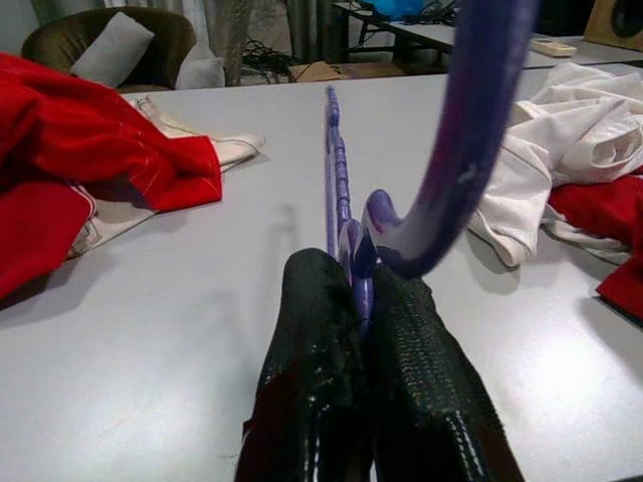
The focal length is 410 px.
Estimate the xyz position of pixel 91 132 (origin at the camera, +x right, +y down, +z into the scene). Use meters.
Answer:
(-0.175, -0.082, 0.313)

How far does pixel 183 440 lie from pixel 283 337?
5.99 inches

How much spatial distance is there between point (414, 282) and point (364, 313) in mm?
11

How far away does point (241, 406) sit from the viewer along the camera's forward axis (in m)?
0.20

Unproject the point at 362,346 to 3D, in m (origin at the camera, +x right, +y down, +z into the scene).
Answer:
(0.007, 0.019, 0.072)

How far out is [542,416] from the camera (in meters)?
0.20

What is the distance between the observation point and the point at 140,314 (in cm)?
25.1

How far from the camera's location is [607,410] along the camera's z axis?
0.20 metres

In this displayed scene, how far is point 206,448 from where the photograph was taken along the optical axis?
0.599ft

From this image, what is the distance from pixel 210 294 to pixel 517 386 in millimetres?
185

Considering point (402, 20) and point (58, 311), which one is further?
point (402, 20)

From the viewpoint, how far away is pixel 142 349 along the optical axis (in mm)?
228

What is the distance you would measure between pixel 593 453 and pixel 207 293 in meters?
0.22

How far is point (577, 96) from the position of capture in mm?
395

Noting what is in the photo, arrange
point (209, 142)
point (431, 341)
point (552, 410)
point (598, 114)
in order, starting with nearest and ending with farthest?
point (431, 341)
point (552, 410)
point (598, 114)
point (209, 142)

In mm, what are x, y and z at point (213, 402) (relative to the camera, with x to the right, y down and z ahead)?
(-53, 80, 202)

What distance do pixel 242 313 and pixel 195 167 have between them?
0.599 ft

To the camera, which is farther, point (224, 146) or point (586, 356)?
point (224, 146)

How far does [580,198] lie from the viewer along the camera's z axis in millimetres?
308

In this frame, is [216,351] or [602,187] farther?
[602,187]

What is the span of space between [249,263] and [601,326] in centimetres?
22.5

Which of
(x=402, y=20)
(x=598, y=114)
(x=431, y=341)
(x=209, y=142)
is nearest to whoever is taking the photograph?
(x=431, y=341)

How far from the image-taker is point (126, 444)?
0.603 feet
